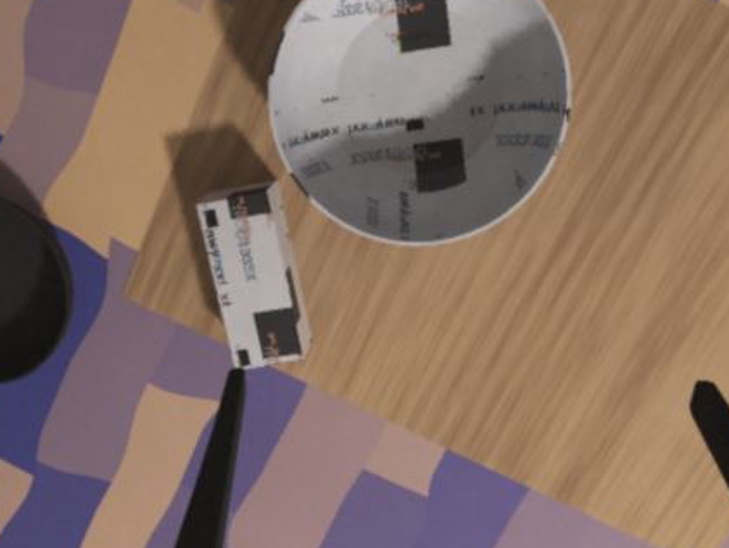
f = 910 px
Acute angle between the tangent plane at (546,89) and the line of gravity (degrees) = 28°
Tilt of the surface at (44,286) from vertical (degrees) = 90°
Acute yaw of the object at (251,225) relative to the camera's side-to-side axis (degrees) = 79°
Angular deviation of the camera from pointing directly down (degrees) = 16°
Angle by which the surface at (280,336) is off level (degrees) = 0°
